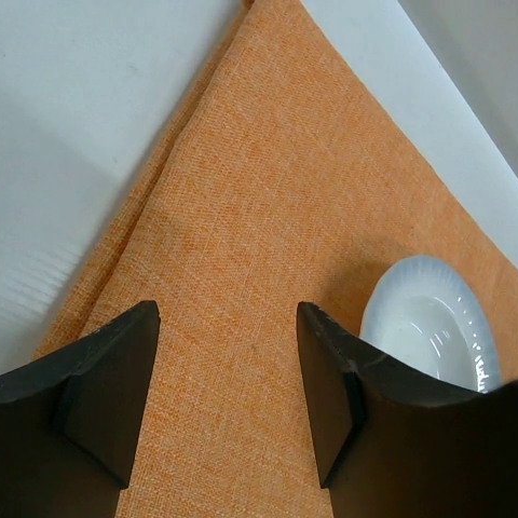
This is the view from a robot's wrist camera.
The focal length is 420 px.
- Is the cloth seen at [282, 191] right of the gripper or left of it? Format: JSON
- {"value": "right"}
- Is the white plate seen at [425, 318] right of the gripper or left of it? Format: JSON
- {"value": "right"}
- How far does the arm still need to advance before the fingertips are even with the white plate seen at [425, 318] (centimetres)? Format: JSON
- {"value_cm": 8.3}
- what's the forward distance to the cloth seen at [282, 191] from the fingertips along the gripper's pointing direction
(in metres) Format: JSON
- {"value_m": 0.119}
